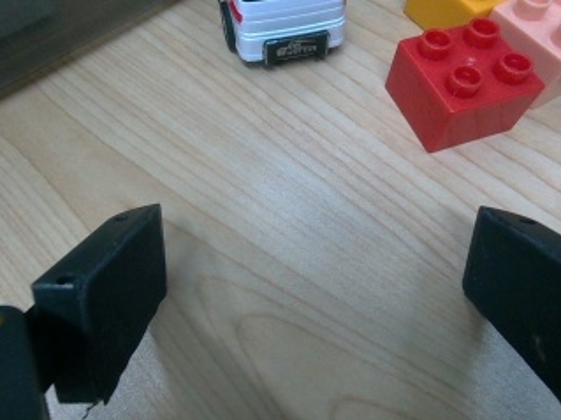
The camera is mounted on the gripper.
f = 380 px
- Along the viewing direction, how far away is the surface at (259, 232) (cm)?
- 10.9 cm
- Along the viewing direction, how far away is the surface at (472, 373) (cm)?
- 9.2 cm
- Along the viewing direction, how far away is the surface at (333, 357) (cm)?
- 9.3 cm
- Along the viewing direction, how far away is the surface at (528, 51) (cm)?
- 12.1 cm
